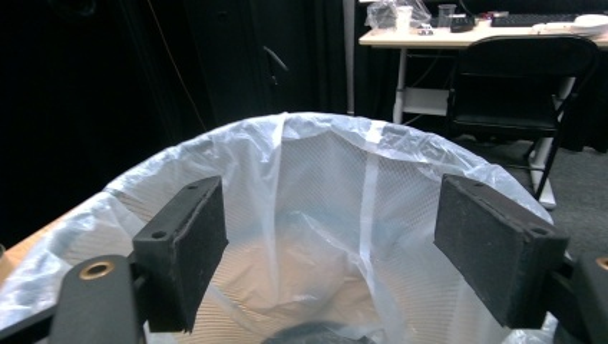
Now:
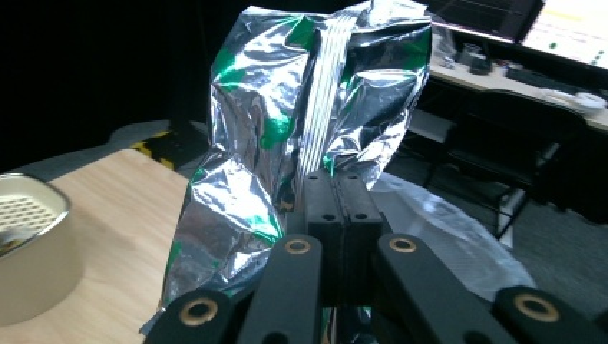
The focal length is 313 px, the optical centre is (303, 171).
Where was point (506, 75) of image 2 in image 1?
[493, 24]
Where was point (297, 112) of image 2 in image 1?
out of view
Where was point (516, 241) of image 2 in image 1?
[559, 196]
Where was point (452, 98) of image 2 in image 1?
[444, 66]
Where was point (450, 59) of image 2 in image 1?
[427, 25]
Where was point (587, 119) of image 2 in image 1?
[594, 40]
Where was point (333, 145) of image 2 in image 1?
out of view
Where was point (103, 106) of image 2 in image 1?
[101, 166]
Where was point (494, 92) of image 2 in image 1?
[481, 42]
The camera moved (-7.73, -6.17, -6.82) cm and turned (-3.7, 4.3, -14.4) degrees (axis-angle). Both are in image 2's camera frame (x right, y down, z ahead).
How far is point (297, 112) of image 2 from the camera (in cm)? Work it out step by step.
Match in image 1: out of view, so can't triangulate
Estimated depth ≈ 13.1 cm
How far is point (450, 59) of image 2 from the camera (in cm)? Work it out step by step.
Match in image 1: (427, 25)
Lens distortion: small
Corrected for the turn = (427, 25) rotated by (3.7, -4.3, 14.4) degrees = (438, 38)
Shift in y = 38 − 59 = -21 px
Pixels from centre = 38 − 171 = -133 px
Depth = (focal length × move down − pixels from centre × move ahead) ÷ shift = (313 × (-6.17) − (-133) × (-6.82)) ÷ (-21) = (-1931.21 − 907.06) ÷ (-21) = -2838.27 ÷ (-21) = 135.2 cm
